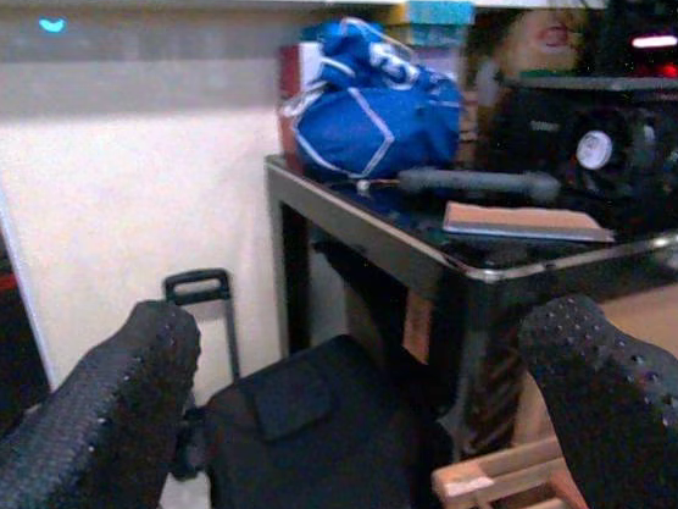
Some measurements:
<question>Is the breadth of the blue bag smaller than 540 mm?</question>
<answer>Yes</answer>
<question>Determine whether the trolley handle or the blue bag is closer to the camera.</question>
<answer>blue bag</answer>
